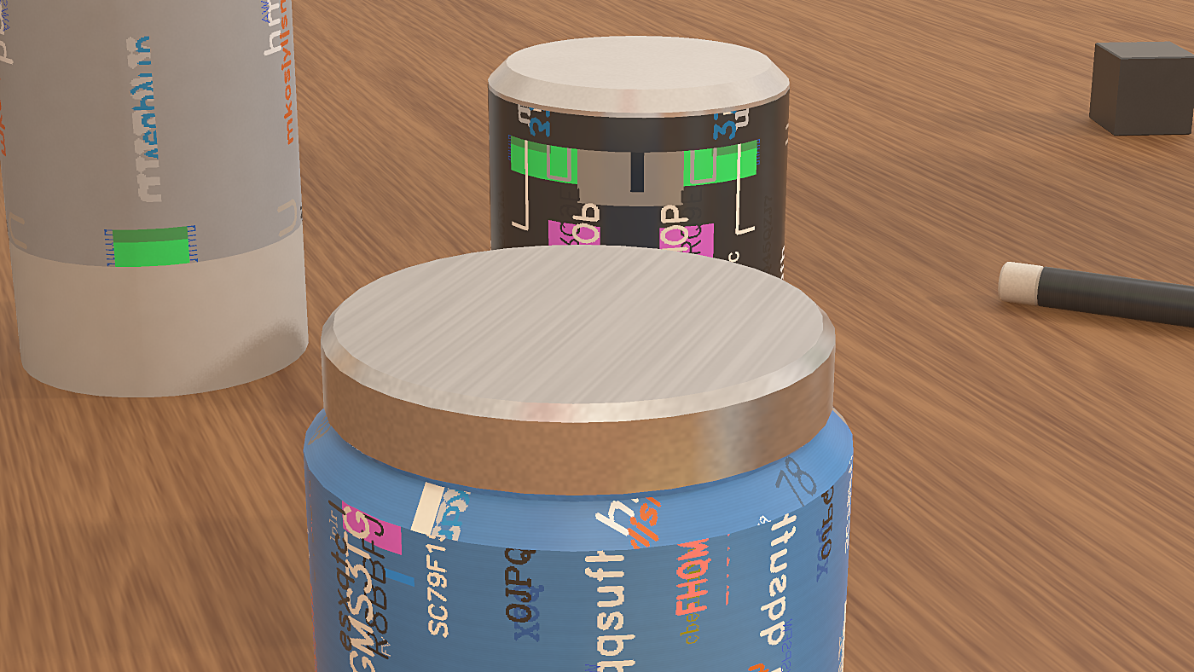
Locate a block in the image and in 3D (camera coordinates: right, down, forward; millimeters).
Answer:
[1143,89], at (242, -109, 876)

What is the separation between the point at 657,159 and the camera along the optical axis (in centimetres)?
40.6

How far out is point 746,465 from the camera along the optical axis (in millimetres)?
285

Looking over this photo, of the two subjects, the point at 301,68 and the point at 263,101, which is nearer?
the point at 263,101

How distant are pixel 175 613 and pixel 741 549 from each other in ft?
0.672

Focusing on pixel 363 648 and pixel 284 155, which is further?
pixel 284 155

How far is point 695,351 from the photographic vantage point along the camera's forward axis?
29.6 centimetres

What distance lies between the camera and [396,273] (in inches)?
13.07

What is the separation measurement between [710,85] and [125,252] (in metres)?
0.222

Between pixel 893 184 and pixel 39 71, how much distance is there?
37.4 cm

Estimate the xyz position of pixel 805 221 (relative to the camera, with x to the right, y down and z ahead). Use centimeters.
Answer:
(7.9, -4.4, 75.3)

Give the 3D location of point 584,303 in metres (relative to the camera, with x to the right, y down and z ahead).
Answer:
(-0.002, -0.005, 0.317)

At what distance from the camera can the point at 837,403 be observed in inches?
22.58

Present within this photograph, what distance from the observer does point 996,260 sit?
706 mm

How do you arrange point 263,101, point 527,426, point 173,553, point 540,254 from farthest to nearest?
point 263,101
point 173,553
point 540,254
point 527,426

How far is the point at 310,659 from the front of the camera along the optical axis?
43.0 cm

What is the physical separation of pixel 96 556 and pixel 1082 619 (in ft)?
0.764

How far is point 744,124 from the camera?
412mm
